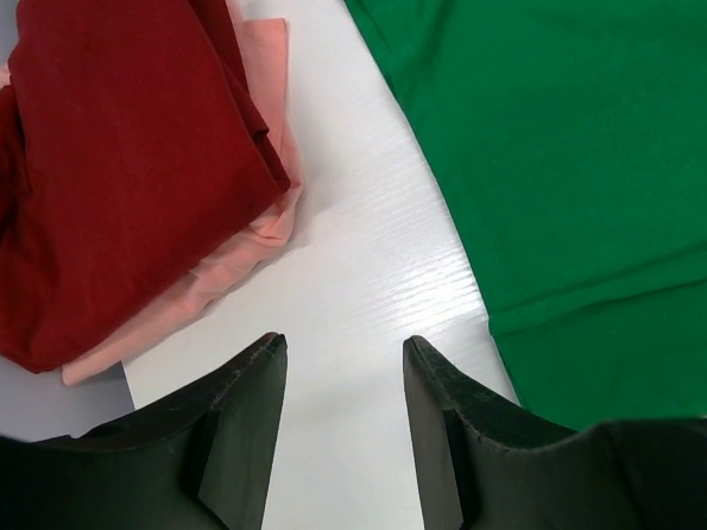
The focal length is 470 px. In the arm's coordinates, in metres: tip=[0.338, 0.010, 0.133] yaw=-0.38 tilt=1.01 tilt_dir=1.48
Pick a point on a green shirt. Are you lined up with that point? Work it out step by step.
Green shirt: at (593, 155)
Spot straight below the gripper: (437, 332)
Gap right in the picture ~ 0.080 m
Gap up in the picture ~ 0.087 m
Picture right, in the arm's axes = (cos(yaw), sin(yaw)) = (cos(-0.38), sin(-0.38)) = (0.929, -0.371)
Picture up, in the arm's axes = (-sin(yaw), cos(yaw)) = (0.371, 0.929)
Move = gap right * picture right + gap up * picture up = 0.080 * (0.929, -0.371) + 0.087 * (0.371, 0.929) = (0.107, 0.051) m
Target = tip + move = (0.338, 0.010) + (0.107, 0.051) = (0.445, 0.061) m
Length of the move = sqrt(0.107**2 + 0.051**2) = 0.119 m
Lined up (within 0.02 m)? 0.119 >= 0.02, so no
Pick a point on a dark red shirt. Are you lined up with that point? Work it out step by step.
Dark red shirt: at (106, 155)
Spot straight below the gripper: (437, 332)
Gap right in the picture ~ -0.180 m
Gap up in the picture ~ 0.107 m
Picture right, in the arm's axes = (cos(yaw), sin(yaw)) = (cos(-0.38), sin(-0.38)) = (0.929, -0.371)
Picture up, in the arm's axes = (-sin(yaw), cos(yaw)) = (0.371, 0.929)
Move = gap right * picture right + gap up * picture up = -0.180 * (0.929, -0.371) + 0.107 * (0.371, 0.929) = (-0.128, 0.166) m
Target = tip + move = (0.338, 0.010) + (-0.128, 0.166) = (0.210, 0.176) m
Length of the move = sqrt((-0.128)**2 + 0.166**2) = 0.210 m
Lined up (within 0.02 m)? 0.210 >= 0.02, so no
